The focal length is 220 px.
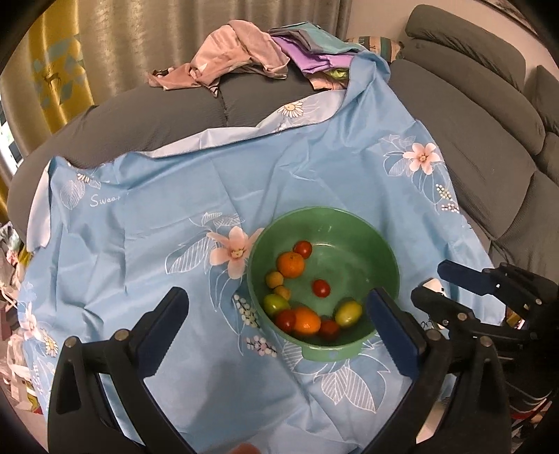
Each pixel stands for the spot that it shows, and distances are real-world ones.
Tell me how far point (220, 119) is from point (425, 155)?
0.57 meters

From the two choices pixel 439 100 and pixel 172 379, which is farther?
pixel 439 100

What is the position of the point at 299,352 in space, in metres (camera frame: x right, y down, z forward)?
(0.027, 0.174, 0.264)

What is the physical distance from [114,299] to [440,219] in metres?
0.70

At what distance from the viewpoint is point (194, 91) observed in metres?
0.43

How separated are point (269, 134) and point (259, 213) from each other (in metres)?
0.26

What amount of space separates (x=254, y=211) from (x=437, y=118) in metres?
0.63

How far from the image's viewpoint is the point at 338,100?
1.662ft

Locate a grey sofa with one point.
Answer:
(488, 116)

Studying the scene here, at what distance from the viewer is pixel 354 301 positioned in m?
0.29

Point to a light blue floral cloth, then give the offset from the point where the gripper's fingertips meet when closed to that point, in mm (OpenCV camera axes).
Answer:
(146, 230), offset (-266, -31, 236)

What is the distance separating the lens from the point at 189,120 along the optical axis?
45.3cm

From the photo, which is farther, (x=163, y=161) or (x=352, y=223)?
(x=163, y=161)

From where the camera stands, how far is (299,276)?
0.33 m

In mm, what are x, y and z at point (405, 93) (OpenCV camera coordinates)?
(407, -441, 509)

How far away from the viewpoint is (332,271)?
33.9 cm

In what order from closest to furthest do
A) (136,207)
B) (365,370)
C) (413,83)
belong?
(365,370) → (136,207) → (413,83)

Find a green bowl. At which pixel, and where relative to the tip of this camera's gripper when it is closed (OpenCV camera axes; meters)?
(363,230), offset (0.128, -0.031, 0.185)

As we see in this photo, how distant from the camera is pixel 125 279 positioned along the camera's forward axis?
28.0cm

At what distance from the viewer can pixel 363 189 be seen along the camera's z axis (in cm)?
47.1
